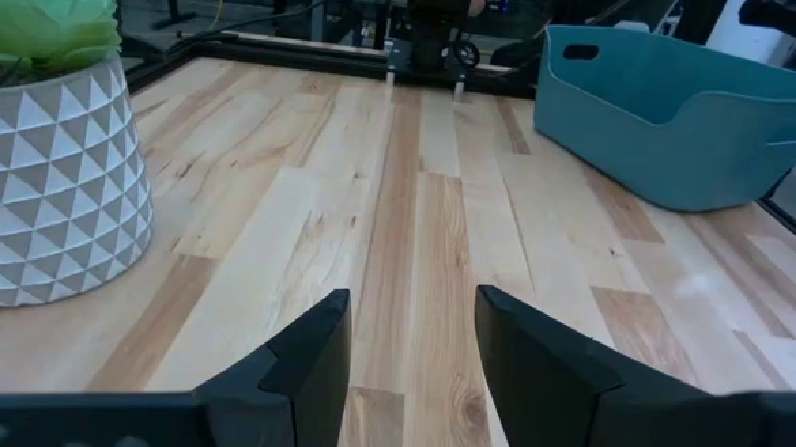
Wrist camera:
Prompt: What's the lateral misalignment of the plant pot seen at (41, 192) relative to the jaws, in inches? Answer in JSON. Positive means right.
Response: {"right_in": -7.1}

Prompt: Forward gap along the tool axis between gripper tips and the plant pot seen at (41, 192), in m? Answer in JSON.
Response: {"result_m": 0.122}

